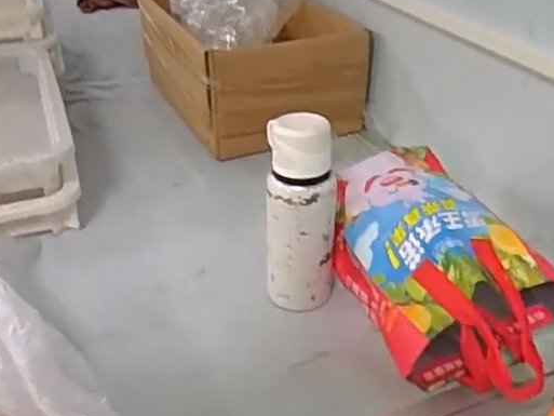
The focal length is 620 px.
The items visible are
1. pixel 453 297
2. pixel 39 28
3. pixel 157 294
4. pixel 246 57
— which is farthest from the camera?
pixel 39 28

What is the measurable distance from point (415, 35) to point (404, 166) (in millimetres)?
323

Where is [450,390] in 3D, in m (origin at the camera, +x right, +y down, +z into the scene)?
(0.175, 0.184, 0.616)

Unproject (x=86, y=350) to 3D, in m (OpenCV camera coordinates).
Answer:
(-0.201, 0.151, 0.662)

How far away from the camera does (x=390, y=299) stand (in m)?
0.615

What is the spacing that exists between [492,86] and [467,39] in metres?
0.071

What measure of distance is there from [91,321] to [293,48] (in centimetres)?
52.5

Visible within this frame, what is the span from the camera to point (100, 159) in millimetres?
1135

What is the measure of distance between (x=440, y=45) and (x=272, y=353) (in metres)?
0.502

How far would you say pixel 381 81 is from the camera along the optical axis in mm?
1037

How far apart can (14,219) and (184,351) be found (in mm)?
317

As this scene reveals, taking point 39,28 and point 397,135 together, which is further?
point 39,28

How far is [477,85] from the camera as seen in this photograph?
827 mm

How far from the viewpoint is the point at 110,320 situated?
716 mm

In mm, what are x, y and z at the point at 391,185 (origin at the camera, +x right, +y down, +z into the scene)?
(129, -26, 694)

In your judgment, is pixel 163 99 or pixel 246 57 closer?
pixel 246 57

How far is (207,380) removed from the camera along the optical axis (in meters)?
0.649

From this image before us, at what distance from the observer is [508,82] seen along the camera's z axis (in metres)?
0.767

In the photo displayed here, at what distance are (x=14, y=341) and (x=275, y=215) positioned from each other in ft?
0.920

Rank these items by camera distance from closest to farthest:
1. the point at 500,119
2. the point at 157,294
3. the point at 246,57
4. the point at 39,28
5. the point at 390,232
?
the point at 390,232
the point at 157,294
the point at 500,119
the point at 246,57
the point at 39,28

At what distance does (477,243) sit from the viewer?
61.9 centimetres

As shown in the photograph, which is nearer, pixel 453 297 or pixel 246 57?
pixel 453 297

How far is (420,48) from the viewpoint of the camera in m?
0.939
